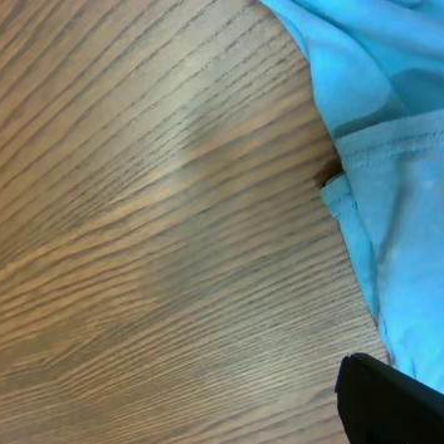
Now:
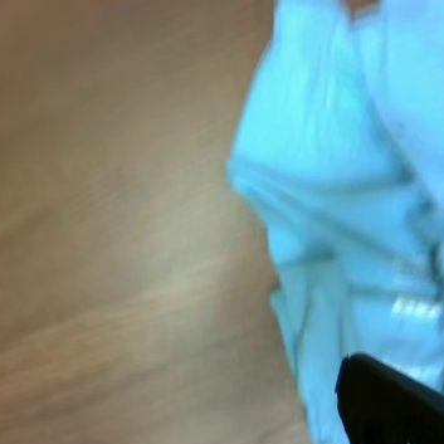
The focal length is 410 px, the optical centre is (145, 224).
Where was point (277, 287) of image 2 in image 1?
[336, 171]
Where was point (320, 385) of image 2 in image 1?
[418, 328]
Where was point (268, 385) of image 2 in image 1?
[325, 328]
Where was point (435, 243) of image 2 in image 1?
out of view
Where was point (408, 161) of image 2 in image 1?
out of view
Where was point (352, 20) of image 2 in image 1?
out of view
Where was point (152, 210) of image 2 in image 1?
[90, 66]
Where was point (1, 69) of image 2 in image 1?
out of view
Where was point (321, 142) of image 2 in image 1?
out of view
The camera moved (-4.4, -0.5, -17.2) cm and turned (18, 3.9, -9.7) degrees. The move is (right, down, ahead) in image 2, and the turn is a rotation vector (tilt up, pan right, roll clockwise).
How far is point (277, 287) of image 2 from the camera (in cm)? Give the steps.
In image 1: (336, 171)
Lens distortion: small
Without the rotation = (336, 171) rotated by (-18, -3.9, 9.7) degrees = (302, 331)
Shift in y = 331 − 287 = 44 px
Pixels from centre = 331 − 224 = 107 px
Depth = (focal length × move down − pixels from centre × move ahead) / shift = (410 × (-0.5) − 107 × (-17.2)) / 44 = (-205 − (-1840.4)) / 44 = 1635.4 / 44 = 37.2 cm
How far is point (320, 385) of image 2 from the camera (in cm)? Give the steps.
In image 1: (418, 328)
Lens distortion: small
Without the rotation = (418, 328) rotated by (-18, -3.9, 9.7) degrees = (384, 524)
Shift in y = 524 − 385 = 139 px
Pixels from centre = 524 − 224 = 300 px
Depth = (focal length × move down − pixels from centre × move ahead) / shift = (410 × (-0.5) − 300 × (-17.2)) / 139 = (-205 − (-5160)) / 139 = 4955 / 139 = 35.6 cm
